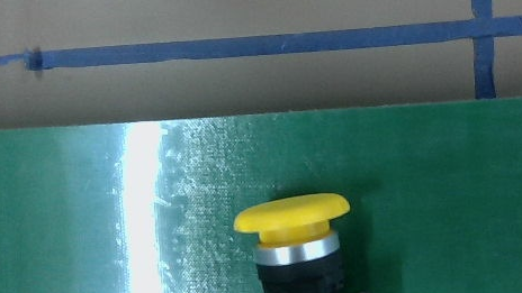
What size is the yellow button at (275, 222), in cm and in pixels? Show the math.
Actual span: about 3.9 cm
Opposite edges: (236, 229), (346, 212)
Span in the image = sqrt((346 - 236)^2 + (229 - 212)^2) = 111 px
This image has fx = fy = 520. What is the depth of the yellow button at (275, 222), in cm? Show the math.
Depth = focal length * actual span / span in the image = 520 * 3.9 / 111 = 18.3 cm
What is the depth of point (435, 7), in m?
0.262
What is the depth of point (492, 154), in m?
0.191
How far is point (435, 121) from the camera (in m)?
0.192
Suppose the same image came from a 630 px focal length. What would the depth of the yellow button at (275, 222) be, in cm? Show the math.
Depth = focal length * actual span / span in the image = 630 * 3.9 / 111 = 22.1 cm
